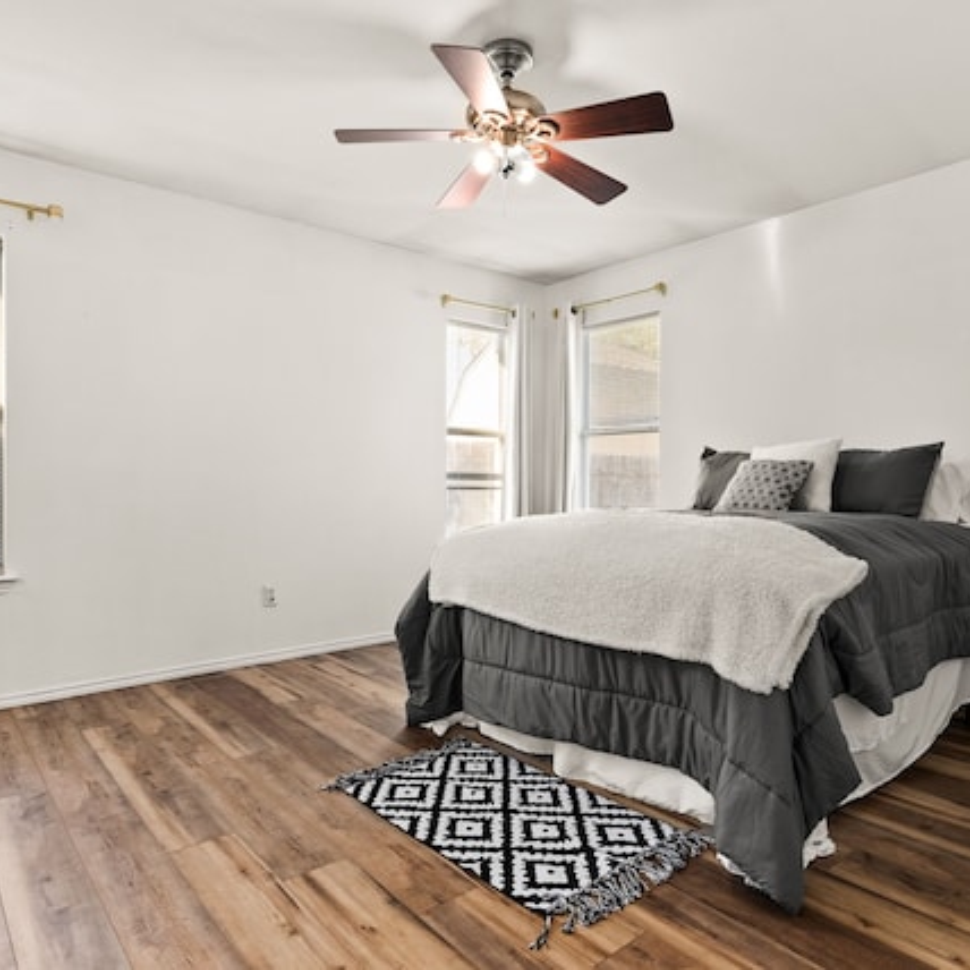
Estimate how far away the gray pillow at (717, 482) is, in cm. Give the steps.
Endpoints: (720, 451), (710, 510)
Real size ≈ 31.0 cm
Size in pixels = √((720 - 710)² + (510 - 451)²) = 60 px
Focal length ≈ 750 px
Depth = focal length × real size / size in pixels = 750 × 31.0 / 60 = 387.5 cm
